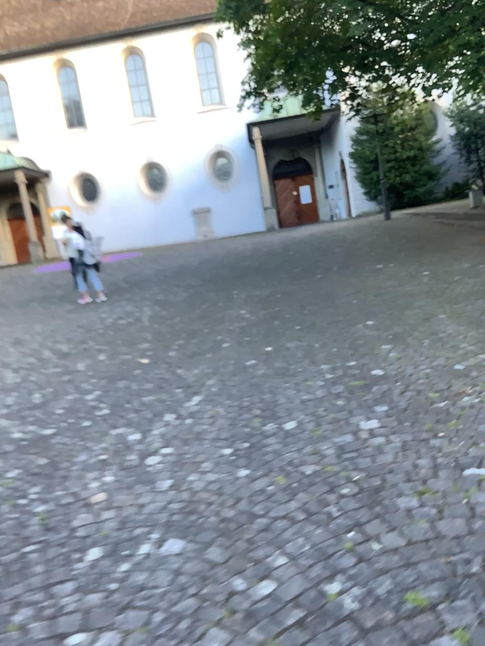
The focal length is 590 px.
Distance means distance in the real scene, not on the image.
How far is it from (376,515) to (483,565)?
0.49 metres

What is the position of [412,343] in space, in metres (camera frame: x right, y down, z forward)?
(1.36, 0.17, 4.69)

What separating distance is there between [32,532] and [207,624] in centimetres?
118

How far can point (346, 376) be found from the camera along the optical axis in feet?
13.9

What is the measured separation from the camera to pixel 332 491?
8.79ft

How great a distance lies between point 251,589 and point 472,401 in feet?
6.13

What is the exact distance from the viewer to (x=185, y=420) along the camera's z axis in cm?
390

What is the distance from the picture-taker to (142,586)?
2239 mm

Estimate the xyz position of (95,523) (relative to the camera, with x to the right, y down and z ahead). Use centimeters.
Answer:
(-68, 94, 275)

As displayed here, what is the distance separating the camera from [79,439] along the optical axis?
387cm

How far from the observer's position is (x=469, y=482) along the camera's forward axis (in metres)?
2.53

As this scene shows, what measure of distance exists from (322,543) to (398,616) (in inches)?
19.0

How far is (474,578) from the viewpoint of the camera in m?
1.97

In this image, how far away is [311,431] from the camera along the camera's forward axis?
339cm

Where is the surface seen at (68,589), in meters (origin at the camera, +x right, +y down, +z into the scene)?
(-0.67, 1.03, 2.29)

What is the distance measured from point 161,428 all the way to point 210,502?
1.12m

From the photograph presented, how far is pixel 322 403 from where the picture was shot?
12.4 ft

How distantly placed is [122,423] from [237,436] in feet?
3.13
